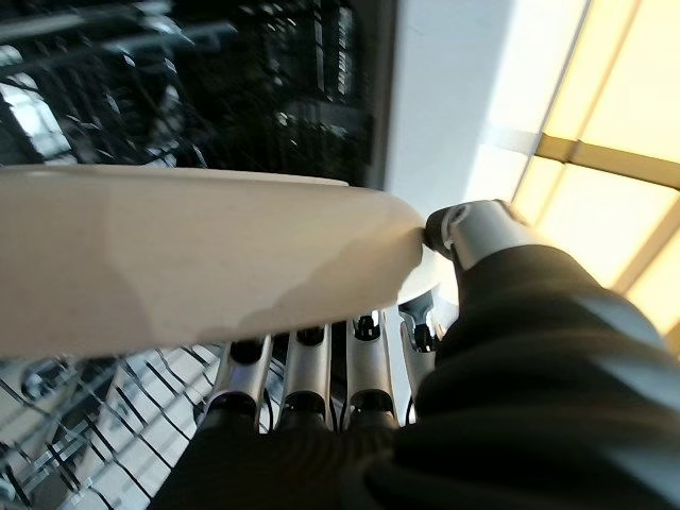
### From the camera's point of view, is the spot at (386, 20) or the spot at (417, 278) farther away? Use a full sentence.
Between the spot at (417, 278) and the spot at (386, 20), the object deeper in the scene is the spot at (386, 20).

### Find the distance between the spot at (386, 20) and the spot at (410, 253). Round it. Use a full sentence.
Taking depth into account, the spot at (386, 20) and the spot at (410, 253) are 10cm apart.

### How far back from the lens is the spot at (410, 253)? Round it. Use a full sentence.
The depth of the spot at (410, 253) is 10cm.

